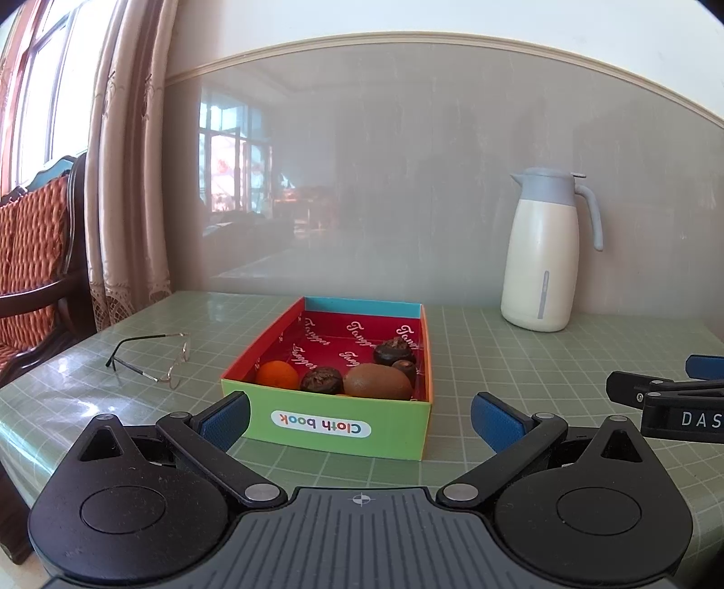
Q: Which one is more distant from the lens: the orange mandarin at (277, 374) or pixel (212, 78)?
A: pixel (212, 78)
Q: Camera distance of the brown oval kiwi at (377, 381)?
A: ~27.7cm
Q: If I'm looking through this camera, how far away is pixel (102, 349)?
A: ~38.1cm
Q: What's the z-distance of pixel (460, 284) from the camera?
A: ~61.9cm
